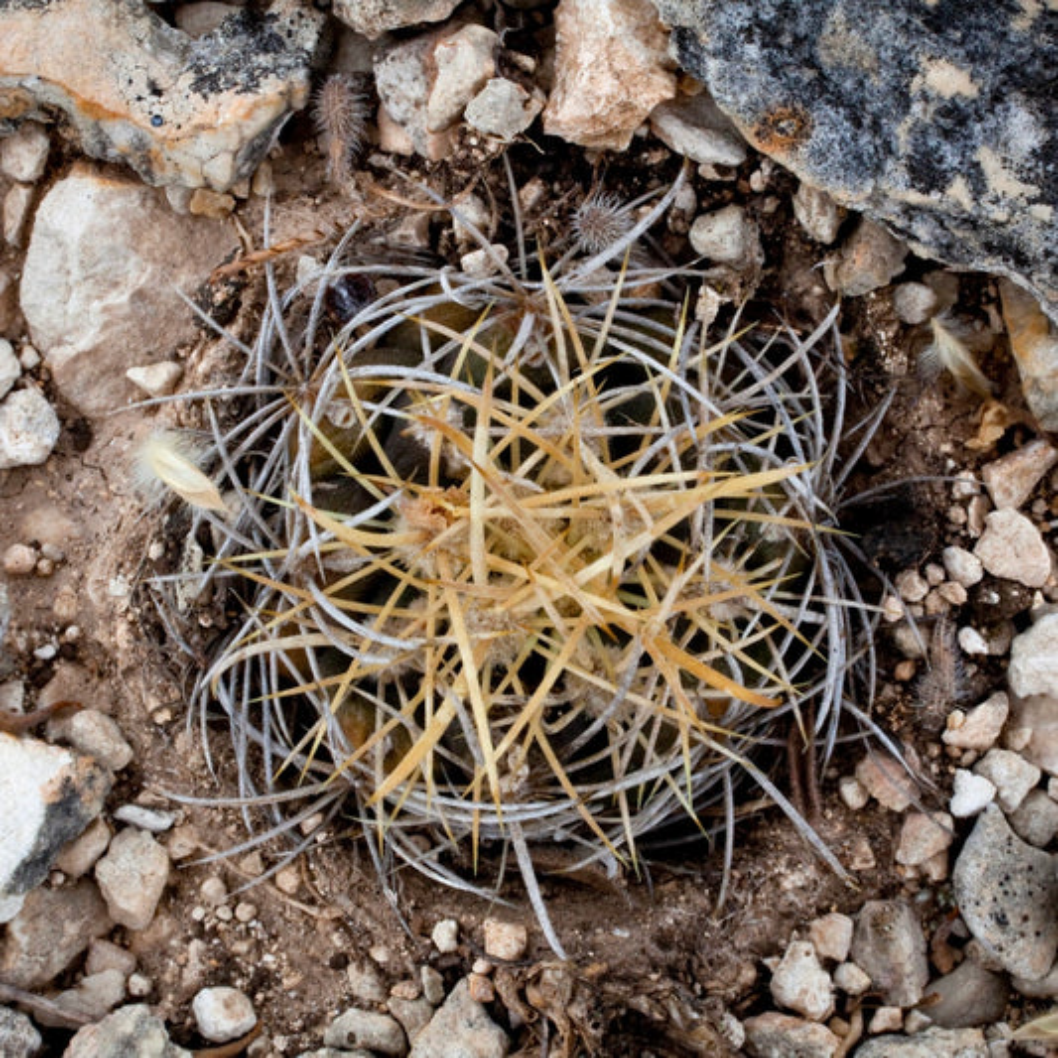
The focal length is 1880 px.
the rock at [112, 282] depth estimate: 20 centimetres
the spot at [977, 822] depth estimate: 19 centimetres
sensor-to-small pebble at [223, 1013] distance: 19 centimetres
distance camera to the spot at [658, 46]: 19 centimetres
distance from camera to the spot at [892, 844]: 20 centimetres
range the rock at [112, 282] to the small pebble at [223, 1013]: 8 centimetres
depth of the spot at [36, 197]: 20 centimetres
